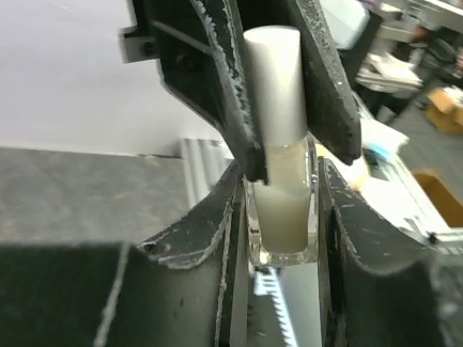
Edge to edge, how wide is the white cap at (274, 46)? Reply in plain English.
The physical width of the white cap at (274, 46) comes out to 0.5 inches.
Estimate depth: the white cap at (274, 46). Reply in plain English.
Relative to the camera, the white cap at (274, 46) sits at a depth of 4.1 inches.
